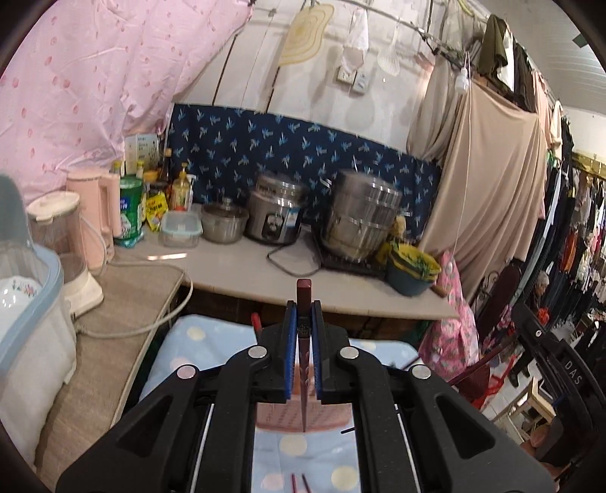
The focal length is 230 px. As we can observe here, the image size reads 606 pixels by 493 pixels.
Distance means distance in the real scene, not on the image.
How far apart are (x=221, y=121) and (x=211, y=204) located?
435 mm

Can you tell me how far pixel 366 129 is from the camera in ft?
3.686

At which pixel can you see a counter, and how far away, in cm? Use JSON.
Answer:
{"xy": [235, 265], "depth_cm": 72.8}

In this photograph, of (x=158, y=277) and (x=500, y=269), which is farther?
(x=500, y=269)

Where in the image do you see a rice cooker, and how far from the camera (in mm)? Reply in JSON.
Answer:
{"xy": [274, 220], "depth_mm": 864}

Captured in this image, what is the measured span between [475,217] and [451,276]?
396 millimetres

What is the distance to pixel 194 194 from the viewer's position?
1087mm

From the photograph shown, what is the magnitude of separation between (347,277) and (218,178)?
77.6 centimetres

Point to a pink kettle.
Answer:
(96,212)

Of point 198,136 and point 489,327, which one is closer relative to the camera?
point 198,136

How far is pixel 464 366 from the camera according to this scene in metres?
0.844

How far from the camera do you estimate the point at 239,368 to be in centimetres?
6.6

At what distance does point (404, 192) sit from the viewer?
1.135m

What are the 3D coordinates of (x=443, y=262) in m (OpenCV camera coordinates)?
(0.772, 0.091, 1.118)

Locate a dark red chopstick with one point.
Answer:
(303,364)

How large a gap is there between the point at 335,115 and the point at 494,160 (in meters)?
0.948

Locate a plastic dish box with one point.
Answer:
(49, 273)

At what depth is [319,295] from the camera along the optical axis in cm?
70.9

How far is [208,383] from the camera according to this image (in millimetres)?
63

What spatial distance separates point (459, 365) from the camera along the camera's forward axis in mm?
858

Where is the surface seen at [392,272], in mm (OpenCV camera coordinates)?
(353, 105, 873)

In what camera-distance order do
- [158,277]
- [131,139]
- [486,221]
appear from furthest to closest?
[486,221]
[131,139]
[158,277]

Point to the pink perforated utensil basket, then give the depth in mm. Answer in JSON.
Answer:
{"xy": [325, 417], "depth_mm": 310}
